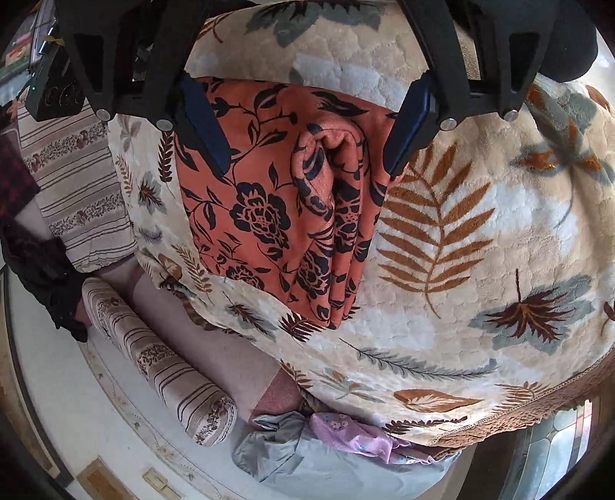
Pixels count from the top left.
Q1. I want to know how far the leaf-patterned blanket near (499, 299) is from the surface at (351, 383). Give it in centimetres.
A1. Roughly 36.0 cm.

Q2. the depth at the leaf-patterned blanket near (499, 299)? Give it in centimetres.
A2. Roughly 16.2 cm.

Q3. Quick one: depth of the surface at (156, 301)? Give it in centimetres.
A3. Roughly 67.0 cm.

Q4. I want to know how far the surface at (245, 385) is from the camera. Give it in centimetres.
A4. Roughly 54.3 cm.

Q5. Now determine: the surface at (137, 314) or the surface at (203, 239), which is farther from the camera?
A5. The surface at (137, 314).

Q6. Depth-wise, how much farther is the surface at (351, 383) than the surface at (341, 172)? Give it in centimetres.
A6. Roughly 26.0 cm.

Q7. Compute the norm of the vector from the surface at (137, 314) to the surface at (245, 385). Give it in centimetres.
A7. Roughly 47.5 cm.

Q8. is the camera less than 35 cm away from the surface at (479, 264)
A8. Yes.

